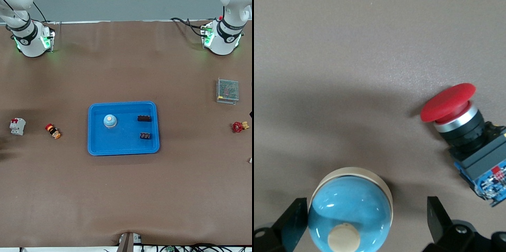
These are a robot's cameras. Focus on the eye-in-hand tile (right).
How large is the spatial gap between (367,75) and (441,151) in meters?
0.080

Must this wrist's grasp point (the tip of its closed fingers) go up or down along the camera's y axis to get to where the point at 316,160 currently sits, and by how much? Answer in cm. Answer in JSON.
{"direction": "up", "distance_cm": 3.4}

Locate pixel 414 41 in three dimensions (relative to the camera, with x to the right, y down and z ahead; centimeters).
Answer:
(2.5, -6.0, 14.4)

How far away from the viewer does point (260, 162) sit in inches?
6.24

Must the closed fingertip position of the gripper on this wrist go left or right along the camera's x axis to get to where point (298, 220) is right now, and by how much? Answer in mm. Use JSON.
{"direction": "left", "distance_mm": 43}

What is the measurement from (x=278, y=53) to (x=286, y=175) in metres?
0.093

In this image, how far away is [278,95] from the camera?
15.1 centimetres

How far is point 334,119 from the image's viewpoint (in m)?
0.153

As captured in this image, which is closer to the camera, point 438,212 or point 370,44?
point 438,212

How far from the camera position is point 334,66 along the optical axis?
0.483 feet

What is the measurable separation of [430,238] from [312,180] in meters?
0.107

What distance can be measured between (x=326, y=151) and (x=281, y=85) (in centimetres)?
5.9

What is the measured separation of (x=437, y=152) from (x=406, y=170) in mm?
28

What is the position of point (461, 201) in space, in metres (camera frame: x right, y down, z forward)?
(0.065, 0.060, 0.161)

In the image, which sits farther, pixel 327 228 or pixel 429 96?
pixel 429 96

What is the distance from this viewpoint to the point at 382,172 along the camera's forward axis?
0.159 meters

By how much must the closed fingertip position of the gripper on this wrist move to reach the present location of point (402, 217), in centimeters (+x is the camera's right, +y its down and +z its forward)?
(2.8, 1.5, 0.1)

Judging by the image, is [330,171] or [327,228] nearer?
[327,228]

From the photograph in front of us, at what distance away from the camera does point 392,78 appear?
0.148 metres

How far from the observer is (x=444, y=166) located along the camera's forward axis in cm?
15.7

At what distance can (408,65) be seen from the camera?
0.146 m

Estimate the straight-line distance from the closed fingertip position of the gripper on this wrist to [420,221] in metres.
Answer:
0.046

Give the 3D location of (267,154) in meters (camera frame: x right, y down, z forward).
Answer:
(-0.088, 0.022, 0.158)

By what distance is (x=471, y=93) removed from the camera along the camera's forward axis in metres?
0.117
